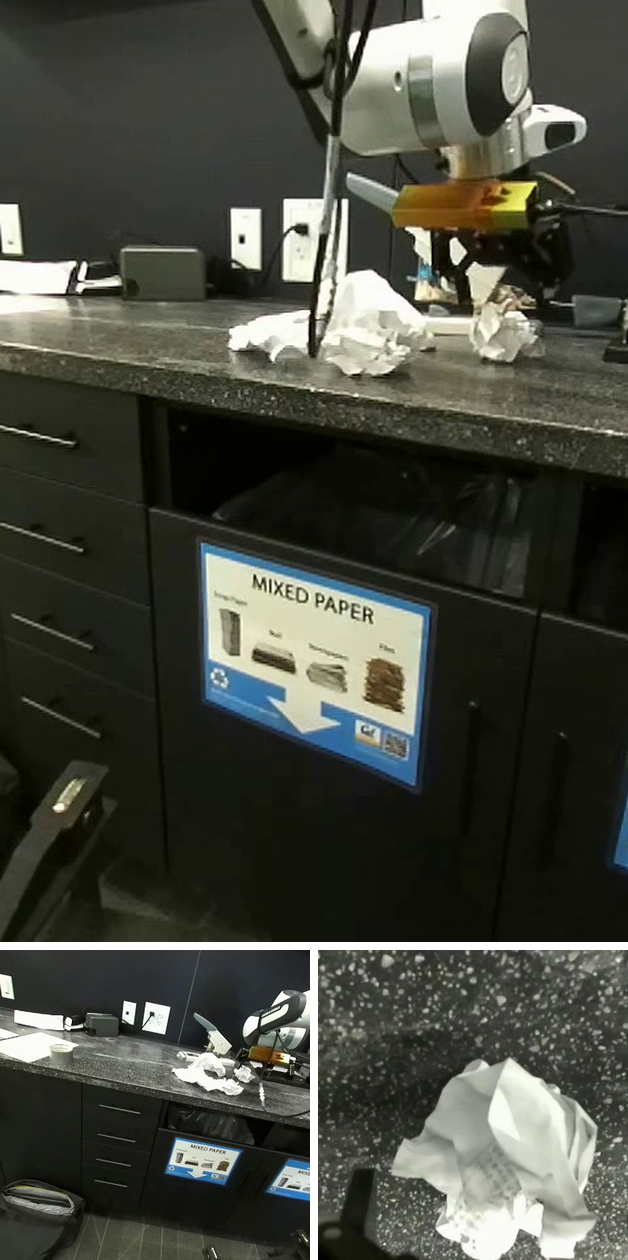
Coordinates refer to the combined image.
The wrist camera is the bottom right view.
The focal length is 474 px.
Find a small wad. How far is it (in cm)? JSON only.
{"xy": [517, 1129], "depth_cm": 15.3}
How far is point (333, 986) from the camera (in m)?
0.169
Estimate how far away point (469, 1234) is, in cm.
19.2
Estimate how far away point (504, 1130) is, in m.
0.152
